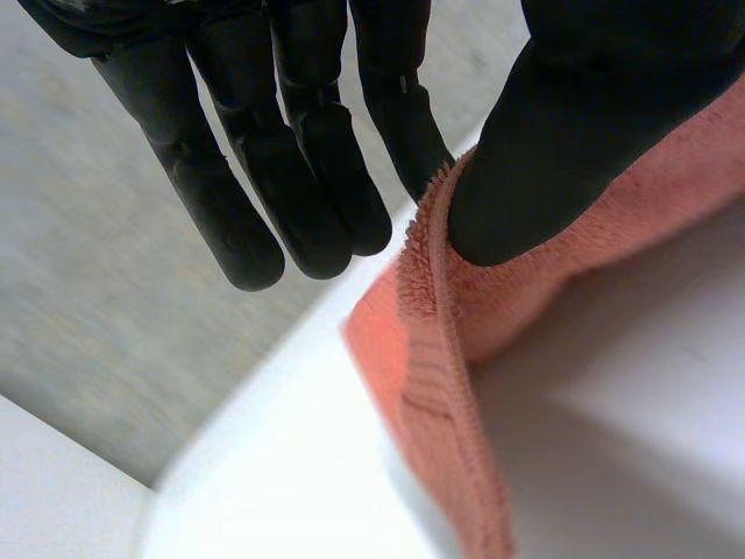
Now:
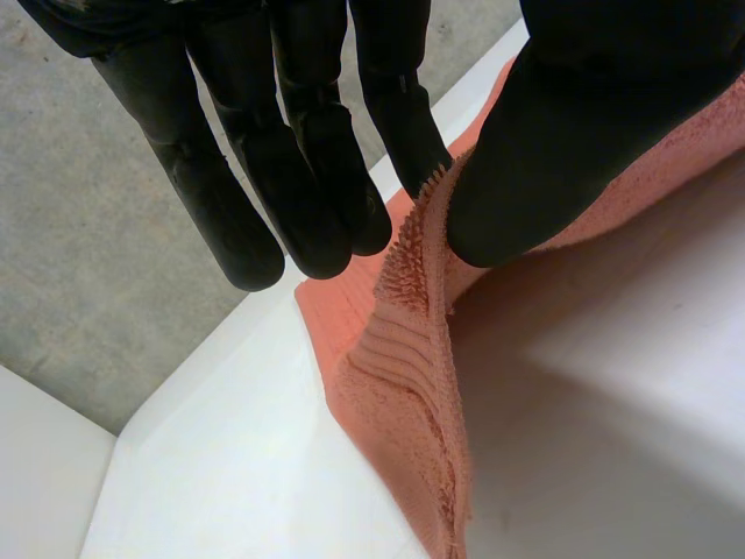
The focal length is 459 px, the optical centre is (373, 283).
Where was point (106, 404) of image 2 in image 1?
[142, 456]
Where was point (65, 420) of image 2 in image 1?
[101, 476]
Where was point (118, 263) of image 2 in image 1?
[154, 311]
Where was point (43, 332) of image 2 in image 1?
[80, 383]
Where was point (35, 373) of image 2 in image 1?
[72, 425]
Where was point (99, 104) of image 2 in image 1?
[136, 152]
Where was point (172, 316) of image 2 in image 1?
[208, 362]
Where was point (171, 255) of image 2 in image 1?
[207, 300]
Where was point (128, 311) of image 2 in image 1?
[164, 359]
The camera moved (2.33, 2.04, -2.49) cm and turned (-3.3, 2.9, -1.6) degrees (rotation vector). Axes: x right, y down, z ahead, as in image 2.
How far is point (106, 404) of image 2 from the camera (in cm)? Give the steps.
In image 1: (142, 456)
Lens distortion: small
Without the rotation = (142, 456) rotated by (3.3, -2.9, 1.6) degrees = (113, 424)
Parallax in y = 424 − 404 = 20 px
Pixels from centre = 424 − 283 = 141 px
Depth = (focal length × move down − pixels from centre × move ahead) ÷ parallax = (459 × 2.04 − 141 × (-2.49)) ÷ 20 = (936.36 − (-351.09)) ÷ 20 = 1287.45 ÷ 20 = 64.4 cm
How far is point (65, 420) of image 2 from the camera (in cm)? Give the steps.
In image 1: (101, 476)
Lens distortion: small
Without the rotation = (101, 476) rotated by (3.3, -2.9, 1.6) degrees = (70, 443)
Parallax in y = 443 − 420 = 23 px
Pixels from centre = 443 − 283 = 160 px
Depth = (focal length × move down − pixels from centre × move ahead) ÷ parallax = (459 × 2.04 − 160 × (-2.49)) ÷ 23 = (936.36 − (-398.4)) ÷ 23 = 1334.76 ÷ 23 = 58.0 cm
